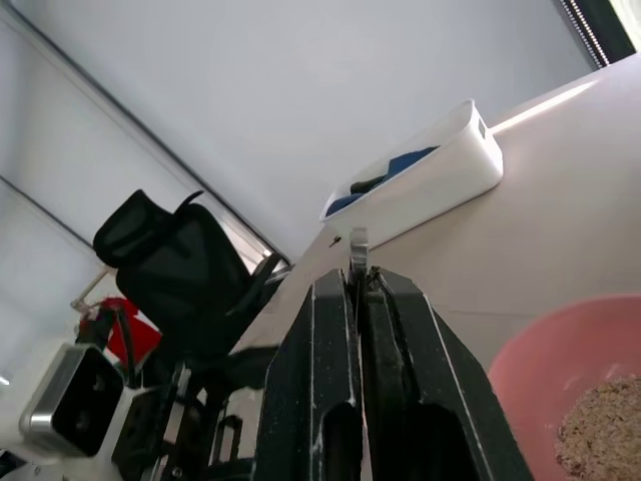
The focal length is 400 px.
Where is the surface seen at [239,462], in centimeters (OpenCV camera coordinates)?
(-3.9, 11.4, 20.2)

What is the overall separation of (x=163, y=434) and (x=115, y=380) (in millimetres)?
38

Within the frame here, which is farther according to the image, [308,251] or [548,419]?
[308,251]

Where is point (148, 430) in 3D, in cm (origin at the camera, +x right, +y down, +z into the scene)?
(-8.2, 9.4, 19.4)

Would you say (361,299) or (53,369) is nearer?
(361,299)

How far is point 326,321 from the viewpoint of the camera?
2.76 inches

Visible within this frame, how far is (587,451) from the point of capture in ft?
0.64

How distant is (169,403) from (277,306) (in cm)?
54.6

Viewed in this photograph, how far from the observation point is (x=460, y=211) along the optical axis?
0.48 metres

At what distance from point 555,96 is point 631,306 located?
403 millimetres

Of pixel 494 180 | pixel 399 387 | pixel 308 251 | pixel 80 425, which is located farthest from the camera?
pixel 308 251

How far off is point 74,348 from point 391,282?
0.17m

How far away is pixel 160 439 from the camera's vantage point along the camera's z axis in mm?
192

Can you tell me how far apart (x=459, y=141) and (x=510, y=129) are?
164 millimetres

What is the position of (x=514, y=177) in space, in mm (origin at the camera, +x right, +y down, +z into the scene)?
(228, -72, 449)

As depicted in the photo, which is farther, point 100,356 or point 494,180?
point 494,180

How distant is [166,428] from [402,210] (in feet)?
1.32

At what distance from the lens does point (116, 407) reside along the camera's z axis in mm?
198

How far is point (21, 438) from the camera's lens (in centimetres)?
16.3

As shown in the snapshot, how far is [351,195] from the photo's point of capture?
22.75 inches

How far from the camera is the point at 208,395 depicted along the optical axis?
0.735 ft

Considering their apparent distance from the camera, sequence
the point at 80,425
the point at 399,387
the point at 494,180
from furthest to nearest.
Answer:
the point at 494,180 > the point at 80,425 > the point at 399,387

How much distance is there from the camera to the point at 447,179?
466 millimetres
